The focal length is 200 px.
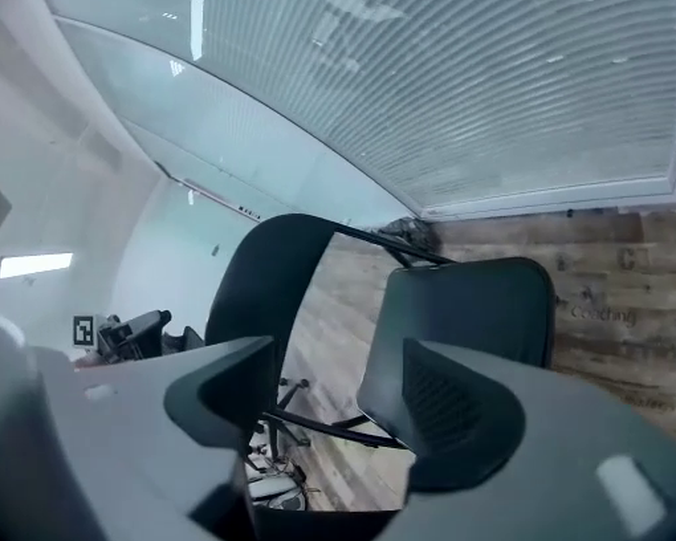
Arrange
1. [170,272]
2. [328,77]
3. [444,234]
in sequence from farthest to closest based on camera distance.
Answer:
[170,272] > [444,234] > [328,77]

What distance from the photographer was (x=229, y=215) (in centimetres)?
341.1

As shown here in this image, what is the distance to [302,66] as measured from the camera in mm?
408

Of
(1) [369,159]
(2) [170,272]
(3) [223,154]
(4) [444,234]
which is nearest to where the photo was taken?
(1) [369,159]

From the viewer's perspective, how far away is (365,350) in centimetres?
112.4

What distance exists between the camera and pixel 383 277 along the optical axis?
118.6 centimetres

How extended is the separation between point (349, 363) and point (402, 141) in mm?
1192

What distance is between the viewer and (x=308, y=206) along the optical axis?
160.9 centimetres

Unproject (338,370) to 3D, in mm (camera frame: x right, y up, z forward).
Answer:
(2, -646, 1246)

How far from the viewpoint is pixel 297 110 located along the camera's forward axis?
0.60 meters

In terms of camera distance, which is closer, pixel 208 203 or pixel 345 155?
pixel 345 155

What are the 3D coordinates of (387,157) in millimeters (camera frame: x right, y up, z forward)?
(198, 447, 701)

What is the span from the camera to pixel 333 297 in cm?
159.1

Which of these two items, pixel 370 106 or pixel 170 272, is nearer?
pixel 370 106

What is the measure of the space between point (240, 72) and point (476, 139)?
831 millimetres

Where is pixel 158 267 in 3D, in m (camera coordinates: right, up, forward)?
(-3.114, -0.038, 2.831)

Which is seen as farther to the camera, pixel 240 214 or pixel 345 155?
pixel 240 214

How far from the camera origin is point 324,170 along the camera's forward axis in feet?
3.12

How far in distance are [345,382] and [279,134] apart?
139.0 centimetres

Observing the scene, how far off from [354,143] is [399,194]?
37.3 centimetres

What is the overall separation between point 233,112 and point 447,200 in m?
1.09

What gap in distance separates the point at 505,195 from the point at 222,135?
148.8 cm

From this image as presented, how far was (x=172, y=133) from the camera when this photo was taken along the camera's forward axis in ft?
3.54
